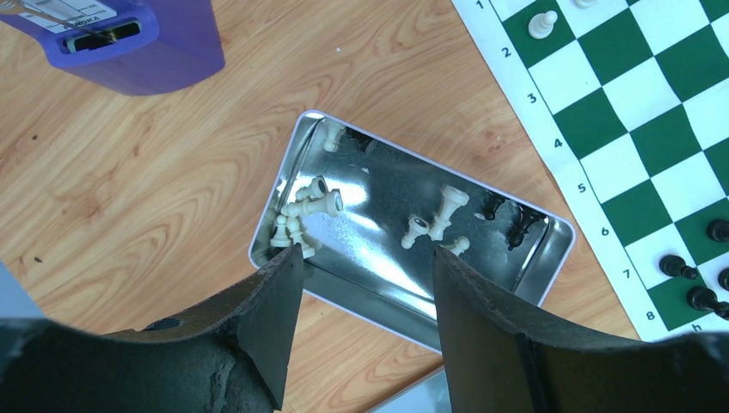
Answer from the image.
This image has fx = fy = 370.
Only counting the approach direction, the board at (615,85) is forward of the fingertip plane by 0.147 m.
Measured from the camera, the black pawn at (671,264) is 0.263 m away.
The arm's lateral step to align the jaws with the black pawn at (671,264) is 0.216 m right.
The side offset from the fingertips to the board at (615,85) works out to 0.170 m right.
